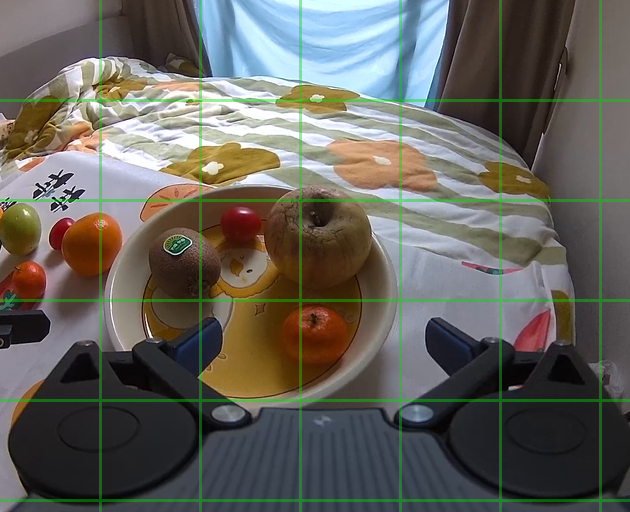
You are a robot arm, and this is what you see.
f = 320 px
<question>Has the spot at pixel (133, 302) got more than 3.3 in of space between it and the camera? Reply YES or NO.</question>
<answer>YES</answer>
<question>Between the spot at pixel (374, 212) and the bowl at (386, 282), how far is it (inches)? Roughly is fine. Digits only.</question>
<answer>17</answer>
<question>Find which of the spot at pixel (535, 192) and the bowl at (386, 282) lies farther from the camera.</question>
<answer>spot at pixel (535, 192)</answer>
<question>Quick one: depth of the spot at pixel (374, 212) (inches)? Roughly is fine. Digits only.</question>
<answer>25</answer>
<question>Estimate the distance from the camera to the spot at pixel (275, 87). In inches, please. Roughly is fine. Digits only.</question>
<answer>44</answer>
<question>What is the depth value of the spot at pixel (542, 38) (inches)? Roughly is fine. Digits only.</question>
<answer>31</answer>
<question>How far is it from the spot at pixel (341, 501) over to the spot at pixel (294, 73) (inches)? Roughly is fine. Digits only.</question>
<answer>66</answer>
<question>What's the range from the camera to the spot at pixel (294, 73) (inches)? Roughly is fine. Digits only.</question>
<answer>55</answer>
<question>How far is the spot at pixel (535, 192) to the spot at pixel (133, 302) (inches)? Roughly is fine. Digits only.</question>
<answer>36</answer>
